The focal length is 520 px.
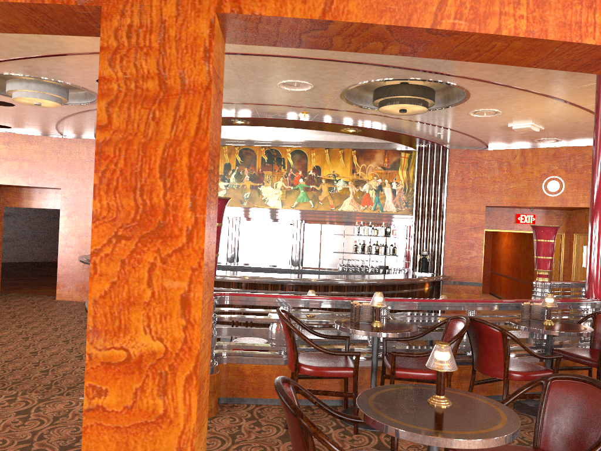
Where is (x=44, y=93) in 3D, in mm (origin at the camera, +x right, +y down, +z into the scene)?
(-3544, -1927, 7215)

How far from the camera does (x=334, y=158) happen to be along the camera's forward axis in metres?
11.0

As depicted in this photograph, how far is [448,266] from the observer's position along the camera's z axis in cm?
1039

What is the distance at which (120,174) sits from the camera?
5.11ft

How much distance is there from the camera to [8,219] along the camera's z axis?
20.4m

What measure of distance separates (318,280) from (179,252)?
6670mm

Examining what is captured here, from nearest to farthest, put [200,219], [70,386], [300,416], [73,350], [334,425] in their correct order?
[200,219]
[300,416]
[334,425]
[70,386]
[73,350]

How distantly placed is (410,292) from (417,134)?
9.24 feet

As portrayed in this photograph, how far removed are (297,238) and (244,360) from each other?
6.97 m

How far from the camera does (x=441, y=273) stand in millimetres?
10375

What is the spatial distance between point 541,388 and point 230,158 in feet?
26.5

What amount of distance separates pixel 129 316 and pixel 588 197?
963 centimetres

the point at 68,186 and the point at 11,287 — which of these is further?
the point at 11,287

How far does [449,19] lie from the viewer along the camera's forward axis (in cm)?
161

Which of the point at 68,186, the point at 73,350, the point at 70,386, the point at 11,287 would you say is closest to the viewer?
the point at 70,386

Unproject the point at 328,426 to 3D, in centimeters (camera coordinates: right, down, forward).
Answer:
(21, 140, 377)

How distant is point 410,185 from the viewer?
10773 mm

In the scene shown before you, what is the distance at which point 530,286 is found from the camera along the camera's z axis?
1281 cm

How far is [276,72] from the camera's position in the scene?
601 cm

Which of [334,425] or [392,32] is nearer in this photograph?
[392,32]

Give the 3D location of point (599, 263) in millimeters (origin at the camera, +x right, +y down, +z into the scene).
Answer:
(2975, 305, 5178)

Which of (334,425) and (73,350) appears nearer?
(334,425)

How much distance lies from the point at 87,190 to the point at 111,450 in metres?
10.7
